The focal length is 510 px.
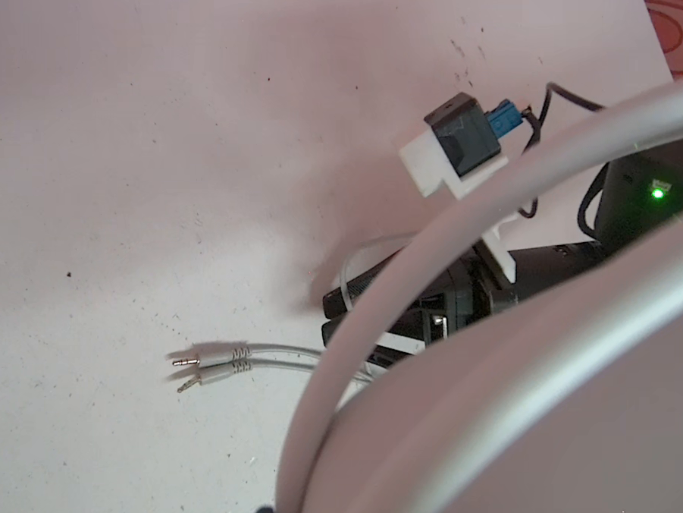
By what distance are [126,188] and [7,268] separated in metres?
0.076

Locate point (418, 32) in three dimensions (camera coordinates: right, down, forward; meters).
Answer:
(0.061, -0.173, 0.427)

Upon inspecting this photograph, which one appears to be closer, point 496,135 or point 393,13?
point 496,135

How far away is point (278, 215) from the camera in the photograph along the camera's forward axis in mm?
338

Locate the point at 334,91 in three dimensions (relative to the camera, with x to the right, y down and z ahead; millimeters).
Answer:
(-7, -114, 376)

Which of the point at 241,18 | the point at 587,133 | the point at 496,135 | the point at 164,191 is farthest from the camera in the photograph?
the point at 241,18

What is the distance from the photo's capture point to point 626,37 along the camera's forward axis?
57.4 cm

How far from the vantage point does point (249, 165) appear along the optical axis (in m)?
0.333

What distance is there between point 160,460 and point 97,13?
0.825 feet

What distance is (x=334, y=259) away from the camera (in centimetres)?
35.5

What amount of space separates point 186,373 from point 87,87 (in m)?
0.169

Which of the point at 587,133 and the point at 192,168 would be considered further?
the point at 192,168

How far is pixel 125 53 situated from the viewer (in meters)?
0.302

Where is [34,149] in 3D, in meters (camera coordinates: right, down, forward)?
(-0.172, -0.056, 0.268)

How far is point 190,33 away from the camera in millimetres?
326

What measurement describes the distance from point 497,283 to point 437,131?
3.25 inches

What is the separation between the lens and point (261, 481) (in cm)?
30.6

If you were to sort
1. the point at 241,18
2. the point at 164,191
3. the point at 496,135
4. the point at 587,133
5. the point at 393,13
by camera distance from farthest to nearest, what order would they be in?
the point at 393,13
the point at 241,18
the point at 164,191
the point at 496,135
the point at 587,133

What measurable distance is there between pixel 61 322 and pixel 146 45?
6.61 inches

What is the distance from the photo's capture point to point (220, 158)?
0.323m

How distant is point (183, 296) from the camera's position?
0.978 ft

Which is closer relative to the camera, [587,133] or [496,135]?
[587,133]

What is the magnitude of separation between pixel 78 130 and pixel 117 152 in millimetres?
24
